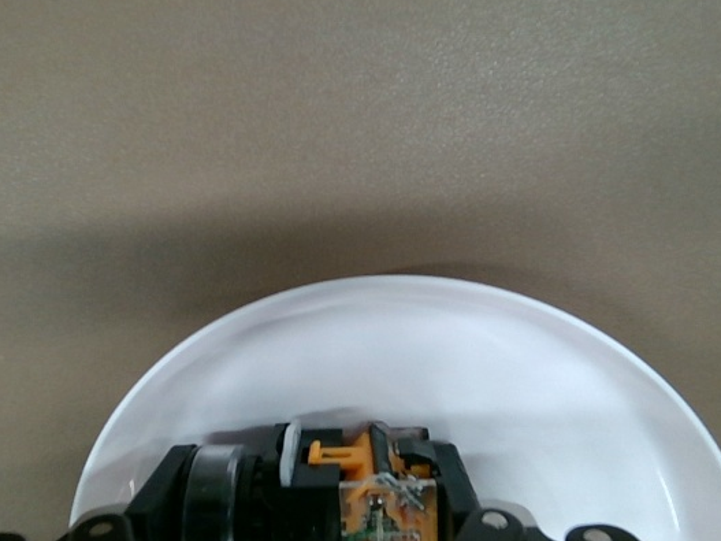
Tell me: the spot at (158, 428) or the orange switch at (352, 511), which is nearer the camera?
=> Of the spot at (158, 428) and the orange switch at (352, 511), nearest the camera position is the orange switch at (352, 511).
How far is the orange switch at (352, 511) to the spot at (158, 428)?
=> In the real scene, the orange switch at (352, 511) and the spot at (158, 428) are separated by 6.0 centimeters, point to point.
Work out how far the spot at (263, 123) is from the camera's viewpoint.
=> The range from the camera to the spot at (263, 123) is 14.1 centimeters.
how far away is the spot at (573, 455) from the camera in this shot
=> The range from the camera to the spot at (573, 455) is 14.8 centimeters.
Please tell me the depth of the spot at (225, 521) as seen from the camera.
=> The distance from the camera to the spot at (225, 521) comes out to 12.8 centimeters.
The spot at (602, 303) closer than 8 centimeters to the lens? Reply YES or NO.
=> NO
